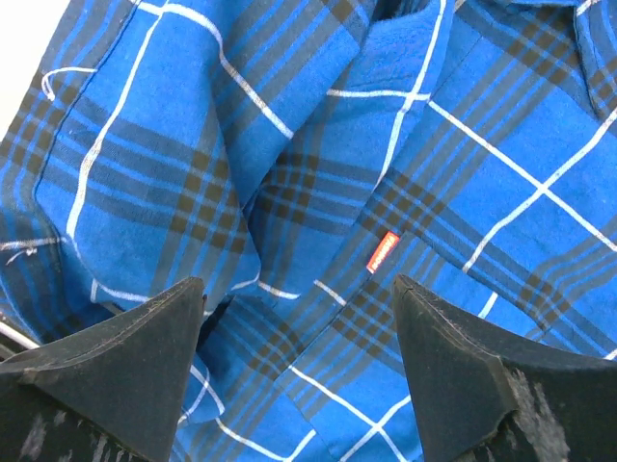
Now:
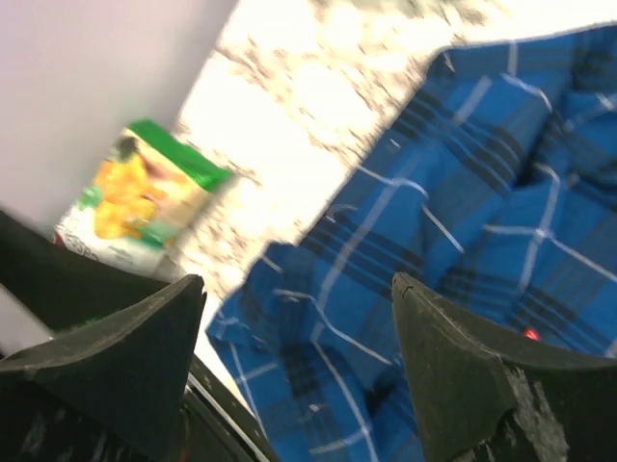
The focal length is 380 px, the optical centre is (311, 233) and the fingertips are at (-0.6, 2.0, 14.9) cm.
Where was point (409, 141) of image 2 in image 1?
out of view
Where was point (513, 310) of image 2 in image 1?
[368, 206]
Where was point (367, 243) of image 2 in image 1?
[126, 145]
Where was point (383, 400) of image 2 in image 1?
[212, 330]
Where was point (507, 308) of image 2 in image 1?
[362, 207]
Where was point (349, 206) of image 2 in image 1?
[80, 67]
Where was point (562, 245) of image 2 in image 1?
[438, 109]
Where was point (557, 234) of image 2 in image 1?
[433, 92]
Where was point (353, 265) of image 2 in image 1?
[107, 189]
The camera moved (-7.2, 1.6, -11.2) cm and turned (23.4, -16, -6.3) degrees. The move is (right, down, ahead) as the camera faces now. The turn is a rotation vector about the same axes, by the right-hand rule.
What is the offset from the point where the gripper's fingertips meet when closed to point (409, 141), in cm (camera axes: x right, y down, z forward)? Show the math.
Same point in image 1: out of view, so can't triangulate
Estimated depth ≈ 30.9 cm
Right of the camera = (x − centre x) × depth / focal length = (409 − 311) × 30.9 / 380 = 8.0 cm
Down from the camera = (y − centre y) × depth / focal length = (141 − 233) × 30.9 / 380 = -7.5 cm
From the fingertips = (right, down, depth) − fingertips = (8.0, -7.5, 30.9) − (-0.6, 2.0, 14.9) = (8.6, -9.5, 16.0) cm
Would closing now pinch that exact spot? no
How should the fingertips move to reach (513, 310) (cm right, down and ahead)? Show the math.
Same point in image 1: (368, 206)
Lens distortion: small
Corrected for the turn = (368, 206) rotated by (-23.4, 16, 6.3) degrees = (487, 386)
Shift in y = 386 − 310 = 76 px
Pixels from centre = 386 − 233 = 153 px
Depth = (focal length × move down − pixels from centre × move ahead) / shift = (380 × 1.6 − 153 × (-11.2)) / 76 = (608 − (-1713.6)) / 76 = 2321.6 / 76 = 30.5 cm
Right of the camera ≈ 16.4 cm
Down from the camera ≈ 6.3 cm
From the fingertips = (right, down, depth) − fingertips = (16.4, 6.3, 30.5) − (-0.6, 2.0, 14.9) = (17.0, 4.3, 15.6) cm
Would closing now pinch that exact spot? no
